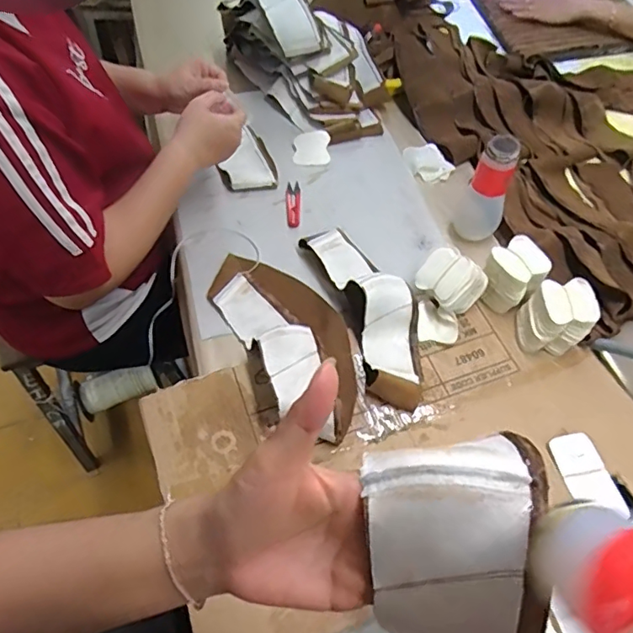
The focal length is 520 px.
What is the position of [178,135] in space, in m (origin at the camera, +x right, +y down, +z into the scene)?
(-0.188, -0.247, 0.714)

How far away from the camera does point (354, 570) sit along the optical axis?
0.266 m

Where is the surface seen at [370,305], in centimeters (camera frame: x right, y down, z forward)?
(7.2, -1.4, 69.2)

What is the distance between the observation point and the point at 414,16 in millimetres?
1064

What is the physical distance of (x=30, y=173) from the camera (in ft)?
1.808

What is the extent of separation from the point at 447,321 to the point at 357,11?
719mm

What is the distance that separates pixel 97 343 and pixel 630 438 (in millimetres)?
779

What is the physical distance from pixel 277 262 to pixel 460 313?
0.284 meters

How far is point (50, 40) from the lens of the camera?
64.7 cm

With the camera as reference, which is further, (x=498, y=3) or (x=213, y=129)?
(x=498, y=3)

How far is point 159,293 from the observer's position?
87.1 cm

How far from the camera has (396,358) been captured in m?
0.700

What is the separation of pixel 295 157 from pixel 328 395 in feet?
2.448

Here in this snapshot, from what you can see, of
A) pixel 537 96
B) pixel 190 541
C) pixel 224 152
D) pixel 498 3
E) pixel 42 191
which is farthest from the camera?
pixel 498 3

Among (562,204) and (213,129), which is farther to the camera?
(562,204)

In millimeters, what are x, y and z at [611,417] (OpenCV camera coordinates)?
(372, 128, 657)

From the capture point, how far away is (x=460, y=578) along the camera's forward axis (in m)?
0.245

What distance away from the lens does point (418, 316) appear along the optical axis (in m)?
0.725

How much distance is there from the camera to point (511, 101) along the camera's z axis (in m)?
0.943

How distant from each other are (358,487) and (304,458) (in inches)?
1.40

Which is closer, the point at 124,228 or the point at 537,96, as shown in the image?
the point at 124,228

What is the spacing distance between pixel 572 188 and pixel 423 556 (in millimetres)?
795

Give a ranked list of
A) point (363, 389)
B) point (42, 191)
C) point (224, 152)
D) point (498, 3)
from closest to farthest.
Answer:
point (42, 191) → point (363, 389) → point (224, 152) → point (498, 3)
